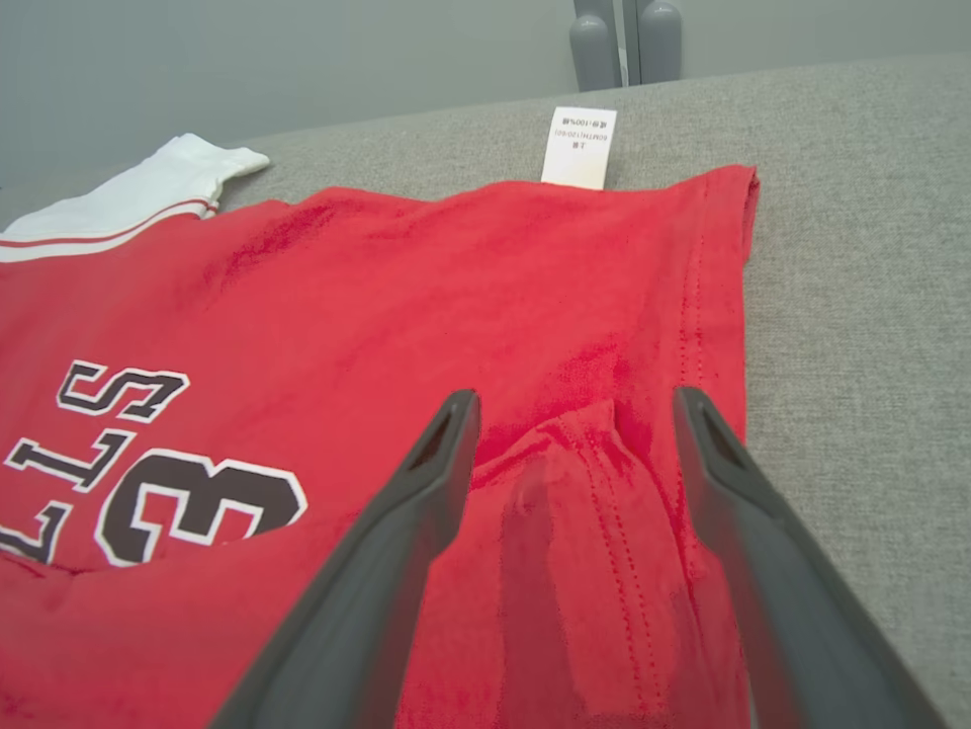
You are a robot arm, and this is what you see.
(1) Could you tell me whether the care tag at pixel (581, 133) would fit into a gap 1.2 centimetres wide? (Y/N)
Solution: N
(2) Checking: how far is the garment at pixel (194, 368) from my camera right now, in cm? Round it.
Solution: 21 centimetres
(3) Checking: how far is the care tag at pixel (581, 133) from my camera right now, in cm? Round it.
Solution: 20 centimetres
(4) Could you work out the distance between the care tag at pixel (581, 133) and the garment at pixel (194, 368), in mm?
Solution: 187 millimetres
